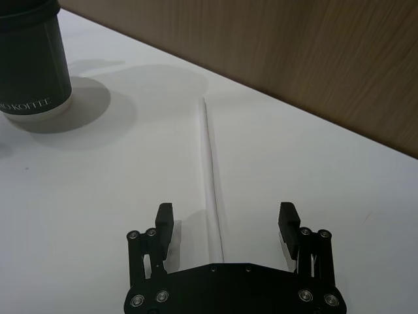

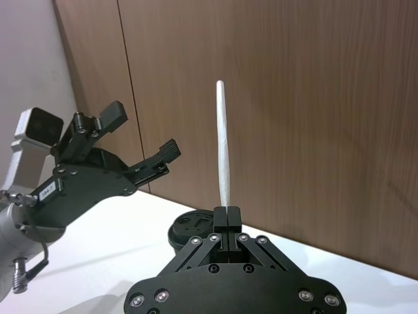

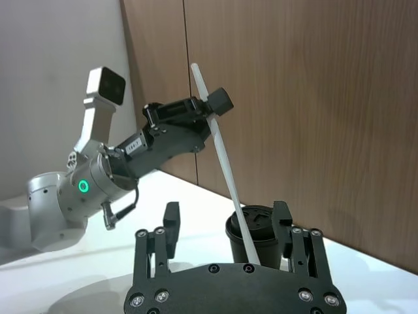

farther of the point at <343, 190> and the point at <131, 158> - The point at <343, 190>
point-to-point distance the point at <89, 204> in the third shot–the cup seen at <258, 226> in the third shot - 212 millimeters
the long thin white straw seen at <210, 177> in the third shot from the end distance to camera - 208 millimeters
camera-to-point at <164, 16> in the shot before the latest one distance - 514 millimeters
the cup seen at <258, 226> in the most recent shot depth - 340 millimeters
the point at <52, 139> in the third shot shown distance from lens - 853 millimeters
